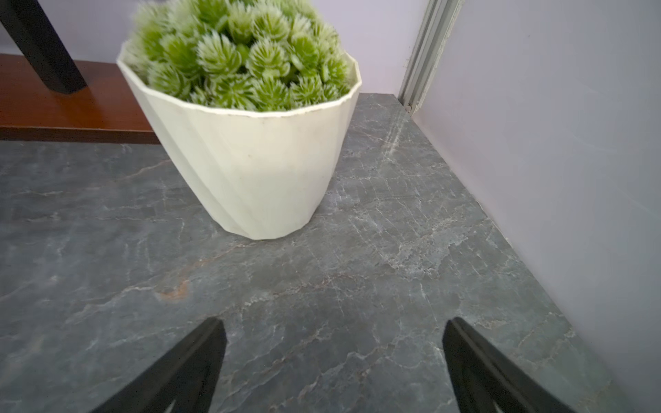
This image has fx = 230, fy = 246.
[INFO] finger-to-white faceted pot at (250, 160) gap: 0.086 m
